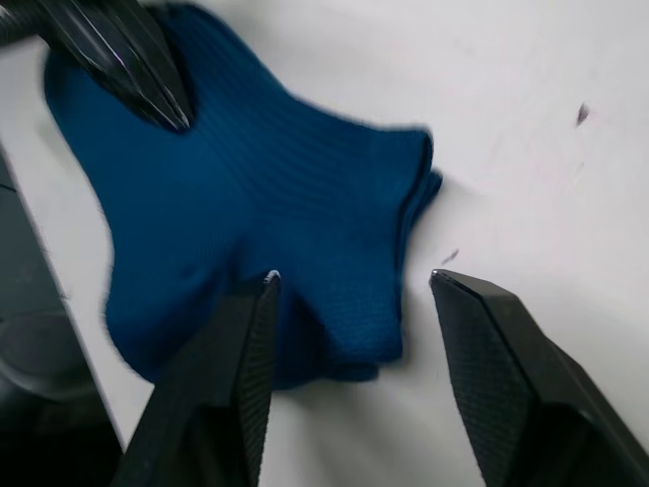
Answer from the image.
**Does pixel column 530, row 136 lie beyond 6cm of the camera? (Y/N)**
Y

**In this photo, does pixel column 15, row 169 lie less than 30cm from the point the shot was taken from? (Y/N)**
Y

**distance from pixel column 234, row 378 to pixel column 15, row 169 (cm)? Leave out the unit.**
19.5

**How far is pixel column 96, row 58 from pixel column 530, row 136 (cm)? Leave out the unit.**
14.9

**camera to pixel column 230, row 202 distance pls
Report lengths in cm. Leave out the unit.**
14.0

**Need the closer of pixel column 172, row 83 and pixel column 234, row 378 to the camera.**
pixel column 234, row 378

